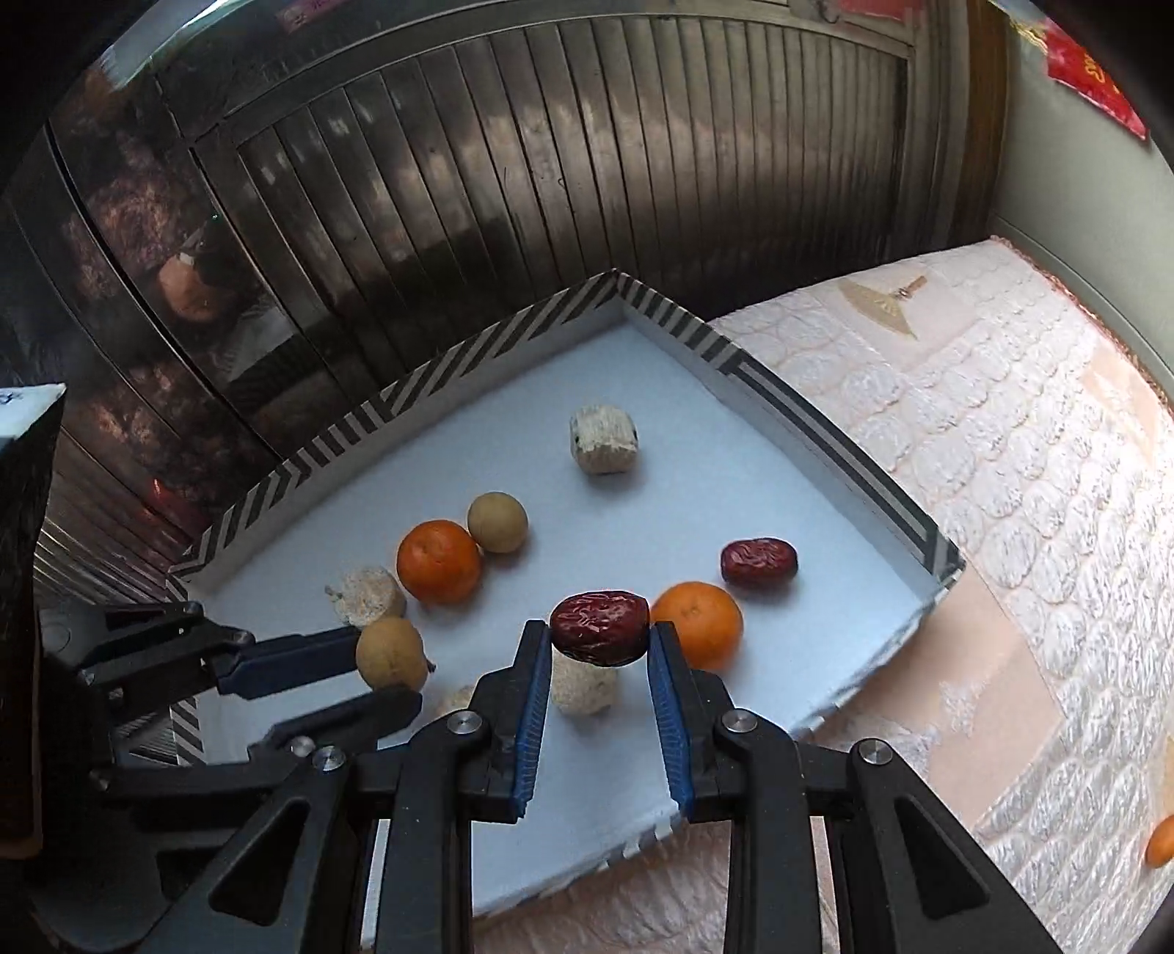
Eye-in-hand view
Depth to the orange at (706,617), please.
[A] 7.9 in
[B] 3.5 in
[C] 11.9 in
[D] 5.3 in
[D] 5.3 in
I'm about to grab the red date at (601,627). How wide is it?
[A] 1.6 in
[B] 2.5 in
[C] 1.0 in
[C] 1.0 in
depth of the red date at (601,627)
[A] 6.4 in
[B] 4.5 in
[B] 4.5 in
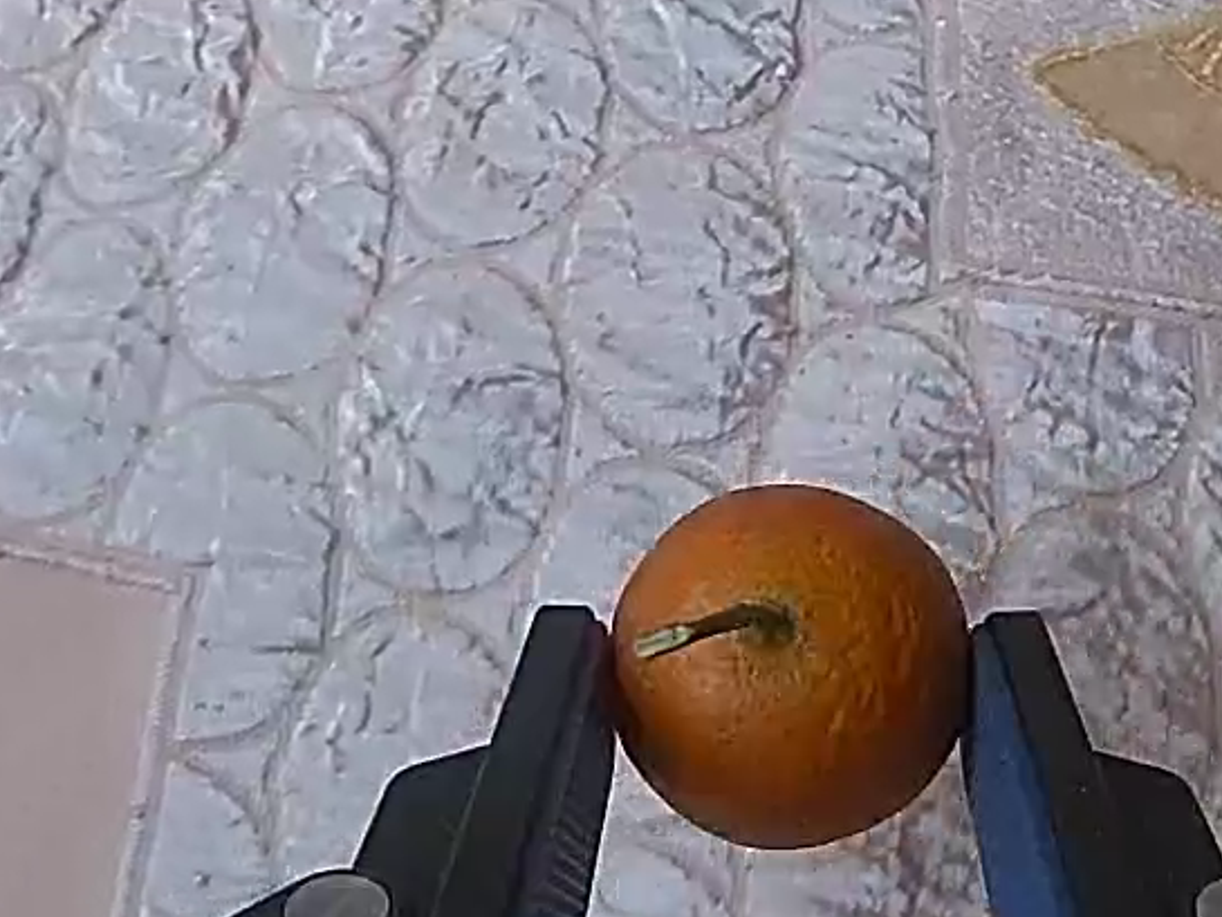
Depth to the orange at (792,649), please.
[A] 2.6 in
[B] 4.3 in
[B] 4.3 in
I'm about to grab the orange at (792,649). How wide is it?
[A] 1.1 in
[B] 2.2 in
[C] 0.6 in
[A] 1.1 in
